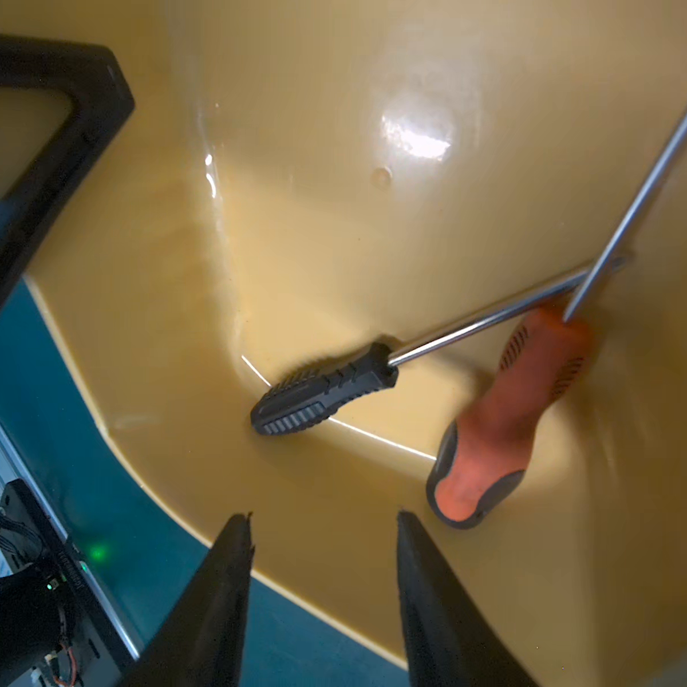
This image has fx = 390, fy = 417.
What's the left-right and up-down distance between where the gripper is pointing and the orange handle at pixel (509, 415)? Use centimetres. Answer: 5.9 cm to the right; 1.5 cm up.
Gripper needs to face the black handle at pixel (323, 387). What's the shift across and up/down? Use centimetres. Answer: 0.4 cm to the right; 0.5 cm up.
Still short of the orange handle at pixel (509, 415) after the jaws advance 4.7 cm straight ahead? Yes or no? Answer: No.
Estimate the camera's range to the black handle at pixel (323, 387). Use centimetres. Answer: Roughly 14.8 cm.
